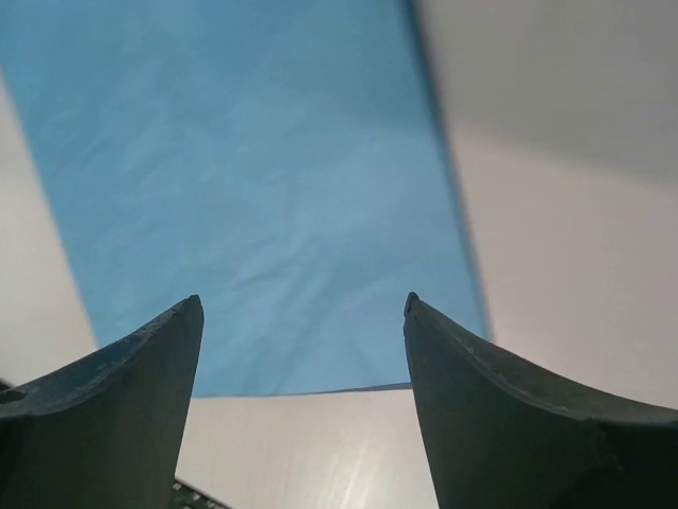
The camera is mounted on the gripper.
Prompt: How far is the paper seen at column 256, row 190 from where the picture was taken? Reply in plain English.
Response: It's roughly 10.1 in from the lens.

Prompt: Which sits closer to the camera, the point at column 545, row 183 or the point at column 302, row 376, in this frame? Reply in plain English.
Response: The point at column 545, row 183, by the look of it.

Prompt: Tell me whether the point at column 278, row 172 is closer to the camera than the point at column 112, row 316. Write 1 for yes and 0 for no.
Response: 1

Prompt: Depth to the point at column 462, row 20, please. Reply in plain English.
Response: Somewhere near 7.8 in.

